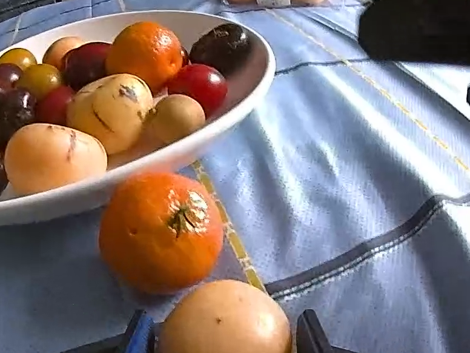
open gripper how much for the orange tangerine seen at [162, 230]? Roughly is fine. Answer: Best guess: 44 millimeters.
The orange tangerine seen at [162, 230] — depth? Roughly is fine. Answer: The orange tangerine seen at [162, 230] sits about 120 millimeters away.
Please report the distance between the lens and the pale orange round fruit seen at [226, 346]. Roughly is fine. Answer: It's 101 millimeters away.
